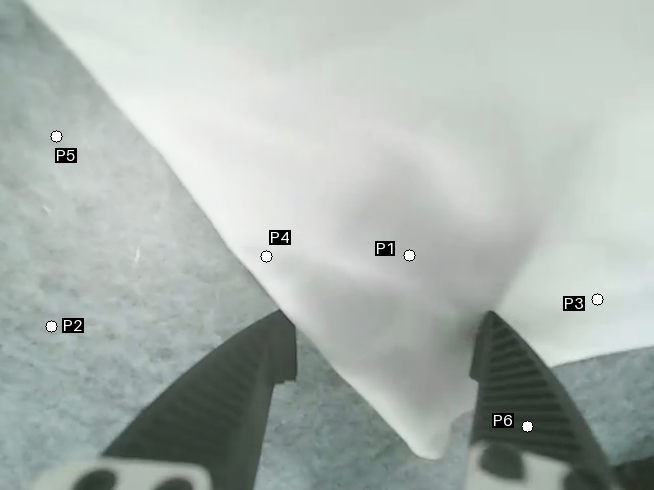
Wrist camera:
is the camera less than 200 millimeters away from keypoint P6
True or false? True.
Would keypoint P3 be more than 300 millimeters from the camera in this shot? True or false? False.
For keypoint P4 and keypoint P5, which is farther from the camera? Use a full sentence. Between keypoint P4 and keypoint P5, the greater distance from the camera belongs to keypoint P4.
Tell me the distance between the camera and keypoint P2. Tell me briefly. Measured from the camera, keypoint P2 is 131 millimeters away.
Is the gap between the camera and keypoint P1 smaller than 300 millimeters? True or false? True.
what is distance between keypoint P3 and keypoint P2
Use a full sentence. The estimated distance from keypoint P2 to keypoint P3 is 157 millimeters.
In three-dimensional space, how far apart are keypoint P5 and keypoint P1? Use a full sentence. distance from keypoint P5 to keypoint P1 is roughly 86 millimeters
